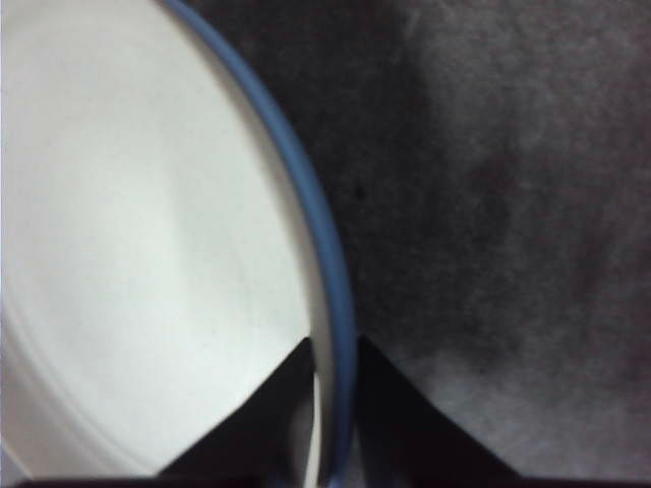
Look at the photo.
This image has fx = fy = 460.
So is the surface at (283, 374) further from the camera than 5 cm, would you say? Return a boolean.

True

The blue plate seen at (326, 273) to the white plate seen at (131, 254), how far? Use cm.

About 8.5 cm

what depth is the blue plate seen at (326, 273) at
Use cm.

About 11.4 cm

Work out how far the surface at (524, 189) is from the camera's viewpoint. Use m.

About 0.108 m

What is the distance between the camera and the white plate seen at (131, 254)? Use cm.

About 16.3 cm

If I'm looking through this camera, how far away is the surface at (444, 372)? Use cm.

About 12.7 cm

